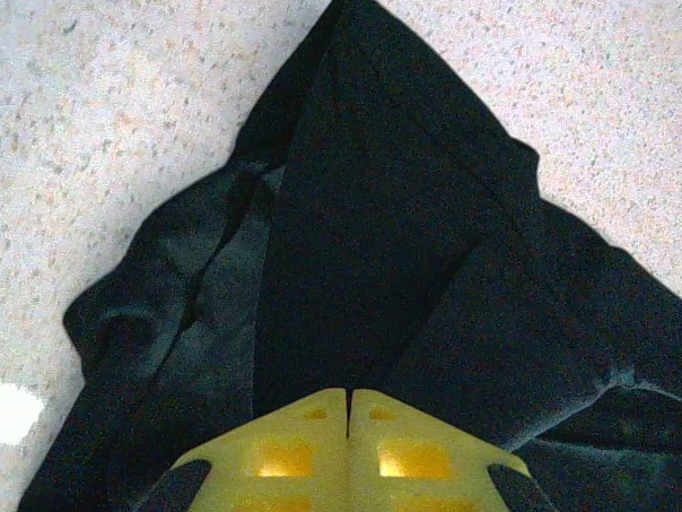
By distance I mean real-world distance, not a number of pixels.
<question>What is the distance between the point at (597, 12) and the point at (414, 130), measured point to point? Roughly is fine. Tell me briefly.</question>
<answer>approx 20 centimetres</answer>
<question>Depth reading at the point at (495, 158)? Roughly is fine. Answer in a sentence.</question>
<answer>The depth is 28 centimetres.</answer>
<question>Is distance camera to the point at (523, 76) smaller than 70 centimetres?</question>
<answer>yep</answer>
